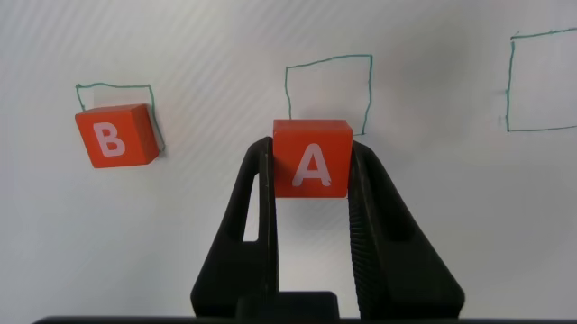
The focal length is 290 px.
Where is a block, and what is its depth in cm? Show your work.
Location: (311, 142)
Edges: (274, 158), (350, 158)
Apparent size = 350 - 274 = 76 px
Actual size ~ 2.8 cm
Depth = focal length * actual size / apparent size = 290 * 2.8 / 76 = 10.7 cm
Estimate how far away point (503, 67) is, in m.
0.140
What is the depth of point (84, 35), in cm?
14.0
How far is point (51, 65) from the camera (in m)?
0.146
